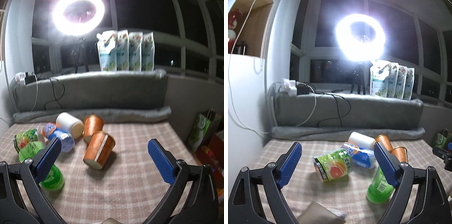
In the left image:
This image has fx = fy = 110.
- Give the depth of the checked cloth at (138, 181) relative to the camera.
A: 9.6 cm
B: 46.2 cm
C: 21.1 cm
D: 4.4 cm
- C
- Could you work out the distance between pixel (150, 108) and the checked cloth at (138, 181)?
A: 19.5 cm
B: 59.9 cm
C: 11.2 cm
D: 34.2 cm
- D
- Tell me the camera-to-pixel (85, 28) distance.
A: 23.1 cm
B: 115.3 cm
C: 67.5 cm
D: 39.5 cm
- D
